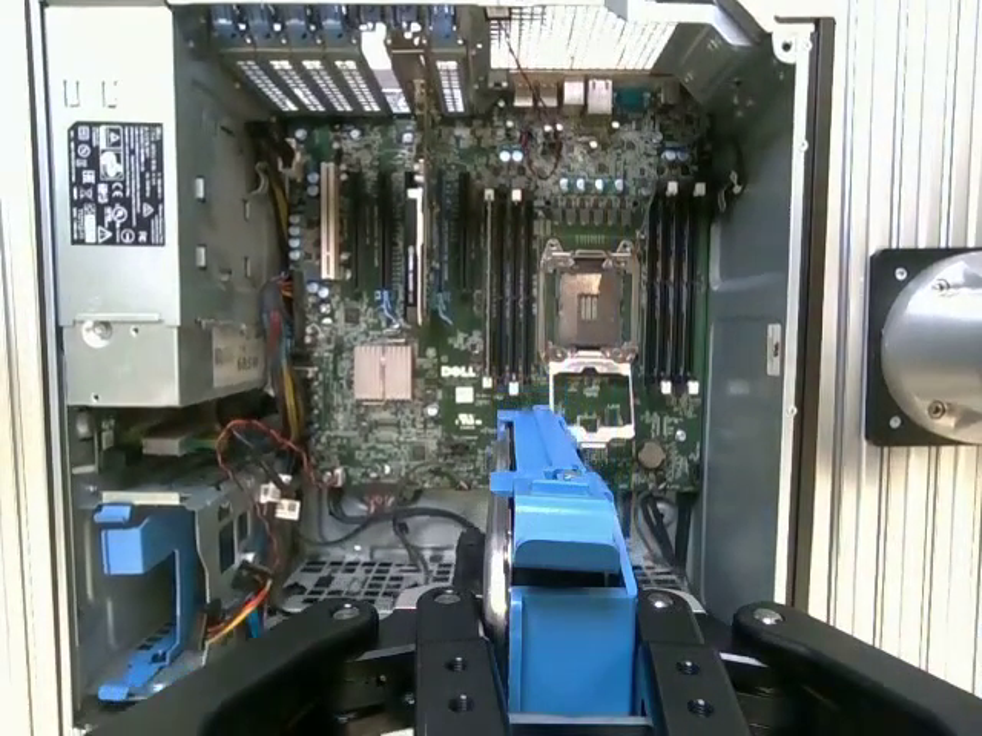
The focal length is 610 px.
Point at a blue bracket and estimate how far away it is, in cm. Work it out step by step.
Pixel: (571, 627)
Edge pixels: (513, 566), (628, 557)
Size in pixels = sqrt((628 - 513)^2 + (566 - 557)^2) = 115 px
True size: about 2.0 cm
Distance = focal length * true size / size in pixels = 610 * 2.0 / 115 = 10.6 cm
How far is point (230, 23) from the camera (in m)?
0.328
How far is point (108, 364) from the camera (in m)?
0.329
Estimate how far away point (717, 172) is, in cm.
44.8
